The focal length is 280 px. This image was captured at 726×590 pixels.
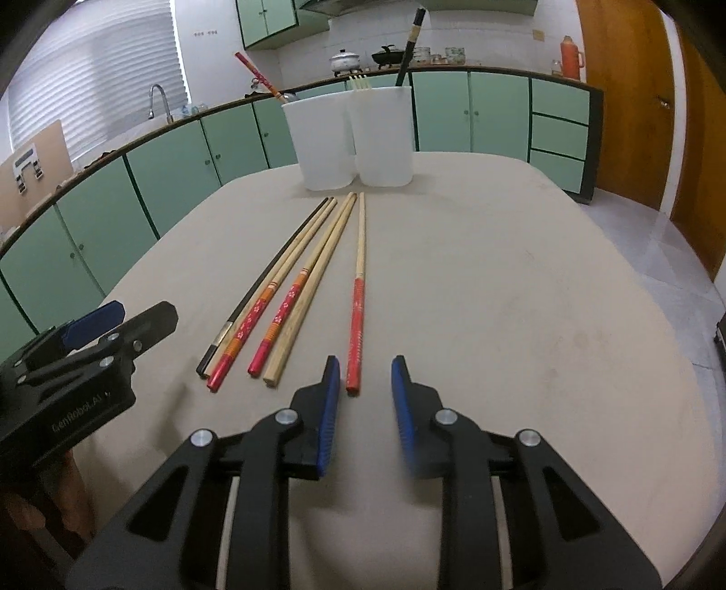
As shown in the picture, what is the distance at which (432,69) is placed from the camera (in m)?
1.200

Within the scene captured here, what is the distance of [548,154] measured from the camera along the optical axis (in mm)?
1220

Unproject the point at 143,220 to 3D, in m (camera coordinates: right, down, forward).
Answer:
(-1.122, -0.391, 1.044)

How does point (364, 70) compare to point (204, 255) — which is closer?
point (204, 255)

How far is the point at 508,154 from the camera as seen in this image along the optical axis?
136.2 cm

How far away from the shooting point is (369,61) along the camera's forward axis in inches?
64.37

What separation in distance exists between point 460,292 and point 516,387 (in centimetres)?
6.9

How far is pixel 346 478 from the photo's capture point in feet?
0.308

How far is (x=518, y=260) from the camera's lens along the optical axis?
17.8 cm

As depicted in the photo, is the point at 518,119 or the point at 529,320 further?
the point at 518,119

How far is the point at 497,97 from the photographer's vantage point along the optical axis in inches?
45.29

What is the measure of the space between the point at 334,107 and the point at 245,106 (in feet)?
5.480

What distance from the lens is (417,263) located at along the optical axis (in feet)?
0.626

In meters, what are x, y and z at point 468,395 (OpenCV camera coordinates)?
(0.047, 0.044, 0.114)

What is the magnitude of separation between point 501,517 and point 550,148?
5.910 feet

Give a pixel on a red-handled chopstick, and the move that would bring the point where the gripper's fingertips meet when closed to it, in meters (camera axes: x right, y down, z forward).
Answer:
(356, 331), offset (-0.005, -0.019, 0.018)

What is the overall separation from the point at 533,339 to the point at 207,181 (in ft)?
5.495

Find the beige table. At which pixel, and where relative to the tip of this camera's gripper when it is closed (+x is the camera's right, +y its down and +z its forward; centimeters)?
(498, 295), offset (8.1, -3.8, 2.7)

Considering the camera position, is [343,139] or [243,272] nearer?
[243,272]
